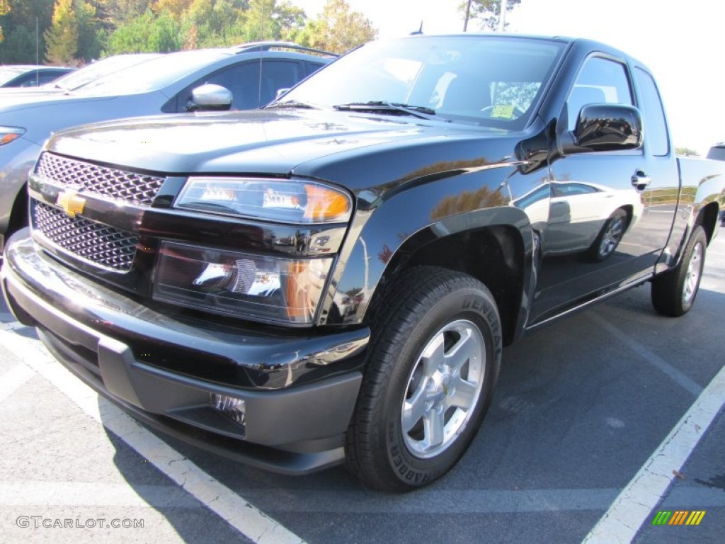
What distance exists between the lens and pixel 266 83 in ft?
17.8

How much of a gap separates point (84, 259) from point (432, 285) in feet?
4.12

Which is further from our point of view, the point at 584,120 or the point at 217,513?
the point at 584,120

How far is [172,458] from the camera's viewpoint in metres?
2.43

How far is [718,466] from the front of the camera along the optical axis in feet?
8.95

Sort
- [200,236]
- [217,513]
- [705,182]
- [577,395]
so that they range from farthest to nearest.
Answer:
[705,182] → [577,395] → [217,513] → [200,236]

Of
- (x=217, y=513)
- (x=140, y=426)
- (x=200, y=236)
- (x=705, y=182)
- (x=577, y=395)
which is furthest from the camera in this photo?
(x=705, y=182)

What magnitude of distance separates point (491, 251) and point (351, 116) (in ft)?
3.03

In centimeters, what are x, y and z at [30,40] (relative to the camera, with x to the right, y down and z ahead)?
(-2379, -1659, 4216)

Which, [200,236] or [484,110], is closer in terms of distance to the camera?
[200,236]

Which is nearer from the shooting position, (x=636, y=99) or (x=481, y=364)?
(x=481, y=364)

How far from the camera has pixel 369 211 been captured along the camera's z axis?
1837 mm

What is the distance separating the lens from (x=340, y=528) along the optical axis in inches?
83.0

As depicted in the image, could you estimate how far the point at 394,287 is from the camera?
2113mm

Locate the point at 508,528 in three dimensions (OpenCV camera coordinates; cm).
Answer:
(54, 95, 218)

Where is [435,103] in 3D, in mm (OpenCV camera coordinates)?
(371, -851, 2982)

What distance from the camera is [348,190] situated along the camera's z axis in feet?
5.90

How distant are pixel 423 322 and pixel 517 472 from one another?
957 millimetres

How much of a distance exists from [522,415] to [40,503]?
2.19m

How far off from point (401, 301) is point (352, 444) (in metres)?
0.52

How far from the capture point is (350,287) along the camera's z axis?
1803mm

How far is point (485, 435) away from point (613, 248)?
4.27 ft

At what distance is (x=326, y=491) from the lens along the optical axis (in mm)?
2312
